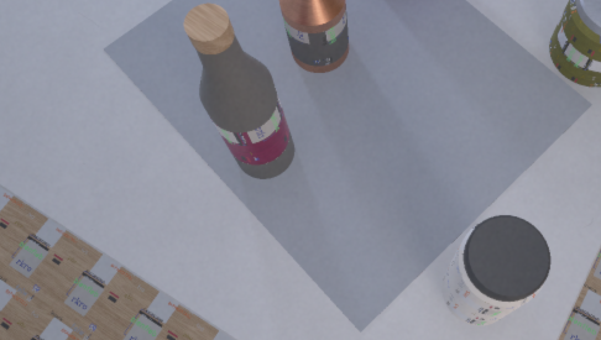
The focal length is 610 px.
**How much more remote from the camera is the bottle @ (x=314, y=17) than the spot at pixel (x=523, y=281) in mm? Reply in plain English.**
The distance from the camera to the bottle @ (x=314, y=17) exceeds that to the spot at pixel (x=523, y=281) by 156mm.

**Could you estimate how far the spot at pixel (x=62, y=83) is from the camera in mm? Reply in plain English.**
The image puts the spot at pixel (x=62, y=83) at a depth of 686mm.

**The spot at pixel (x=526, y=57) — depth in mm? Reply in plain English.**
The depth of the spot at pixel (x=526, y=57) is 632mm.

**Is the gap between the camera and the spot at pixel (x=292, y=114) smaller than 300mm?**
No

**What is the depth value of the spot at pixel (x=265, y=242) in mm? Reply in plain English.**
The depth of the spot at pixel (x=265, y=242) is 597mm.

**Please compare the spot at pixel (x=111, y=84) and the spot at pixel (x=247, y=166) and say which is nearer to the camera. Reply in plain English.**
Between the spot at pixel (x=111, y=84) and the spot at pixel (x=247, y=166), the lens is nearest to the spot at pixel (x=247, y=166).

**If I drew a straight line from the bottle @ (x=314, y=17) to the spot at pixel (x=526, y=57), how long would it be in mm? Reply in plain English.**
Between the bottle @ (x=314, y=17) and the spot at pixel (x=526, y=57), the distance is 241mm.

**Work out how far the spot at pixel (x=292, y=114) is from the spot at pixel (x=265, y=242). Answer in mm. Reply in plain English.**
In the real scene, the spot at pixel (x=292, y=114) and the spot at pixel (x=265, y=242) are separated by 138mm, point to point.

